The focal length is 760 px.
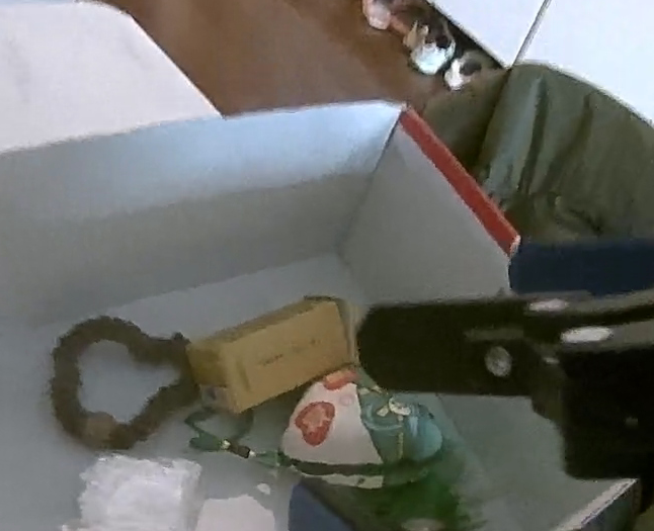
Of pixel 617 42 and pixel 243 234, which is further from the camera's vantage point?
pixel 617 42

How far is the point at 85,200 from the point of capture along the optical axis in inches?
11.26

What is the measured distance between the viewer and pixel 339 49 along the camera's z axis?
214.1 centimetres

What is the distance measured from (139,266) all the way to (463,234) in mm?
152

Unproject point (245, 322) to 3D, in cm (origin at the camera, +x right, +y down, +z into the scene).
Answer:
(-3.7, 2.5, 33.2)

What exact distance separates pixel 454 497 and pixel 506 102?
442mm

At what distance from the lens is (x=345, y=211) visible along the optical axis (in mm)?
394

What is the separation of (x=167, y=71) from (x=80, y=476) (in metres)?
0.31

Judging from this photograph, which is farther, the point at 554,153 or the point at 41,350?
the point at 554,153

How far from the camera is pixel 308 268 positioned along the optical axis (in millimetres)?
403

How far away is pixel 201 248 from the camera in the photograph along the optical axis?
1.151ft

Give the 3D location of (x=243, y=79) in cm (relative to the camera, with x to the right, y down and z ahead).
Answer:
(-20.3, -48.1, 186.7)

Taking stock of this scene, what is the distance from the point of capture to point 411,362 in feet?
0.56

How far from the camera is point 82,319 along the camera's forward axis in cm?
33.5

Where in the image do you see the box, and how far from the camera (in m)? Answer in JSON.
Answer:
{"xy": [102, 224], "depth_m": 0.302}

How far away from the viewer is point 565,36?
179.1 centimetres

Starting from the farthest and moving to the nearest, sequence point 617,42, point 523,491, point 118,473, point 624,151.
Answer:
point 617,42 → point 624,151 → point 523,491 → point 118,473

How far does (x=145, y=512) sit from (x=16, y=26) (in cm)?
39.1
